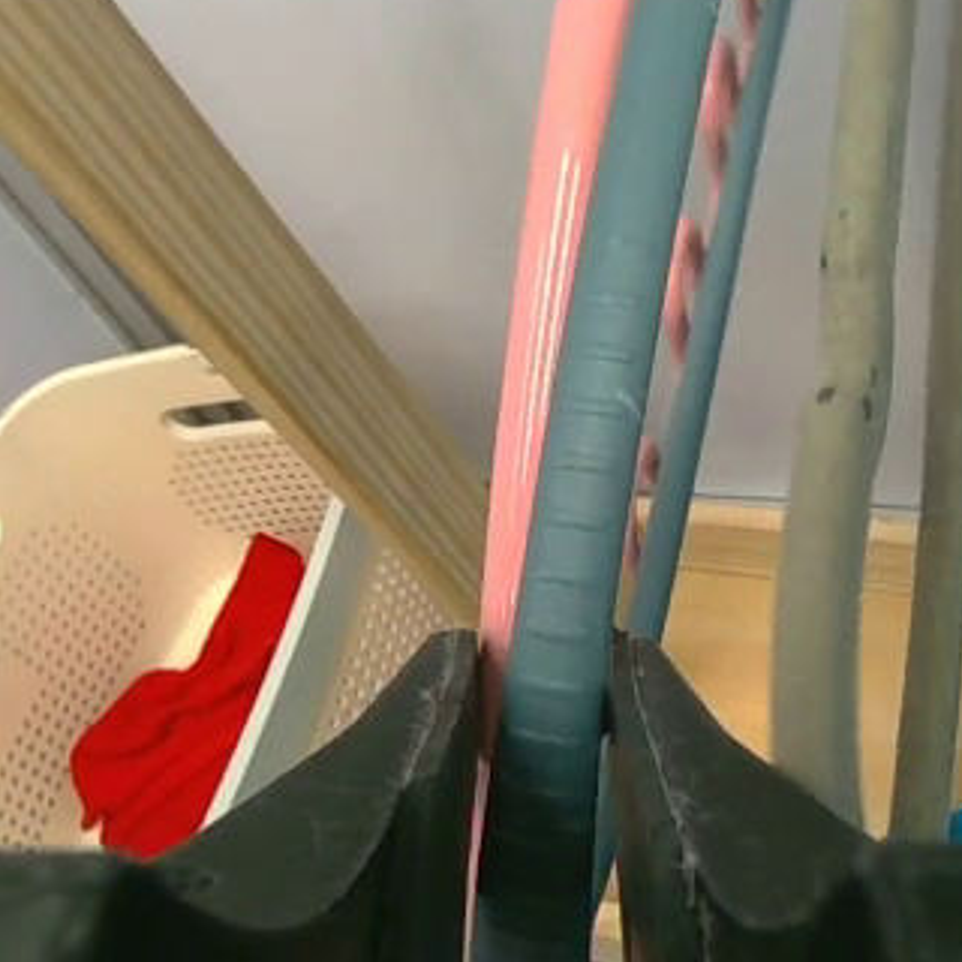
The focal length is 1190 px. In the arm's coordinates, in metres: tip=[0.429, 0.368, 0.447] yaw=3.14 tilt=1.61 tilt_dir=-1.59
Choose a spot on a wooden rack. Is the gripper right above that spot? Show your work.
Wooden rack: at (64, 118)
Spot straight below the gripper: (540, 662)
Gap right in the picture ≈ -0.126 m
Gap up in the picture ≈ 0.191 m
Picture right, in the arm's axes = (cos(yaw), sin(yaw)) = (cos(3.14), sin(3.14)) = (-1.000, 0.002)
Picture up, in the arm's axes = (-sin(yaw), cos(yaw)) = (-0.002, -1.000)
Move = gap right × picture right + gap up × picture up = -0.126 × (-1.000, 0.002) + 0.191 × (-0.002, -1.000) = (0.126, -0.191) m
Goal = tip + move = (0.429, 0.368) + (0.126, -0.191) = (0.555, 0.177) m
Distance to move = √(0.126² + (-0.191)²) = 0.229 m
Lined up (within 0.02 m)? 0.229 ≥ 0.02, so no
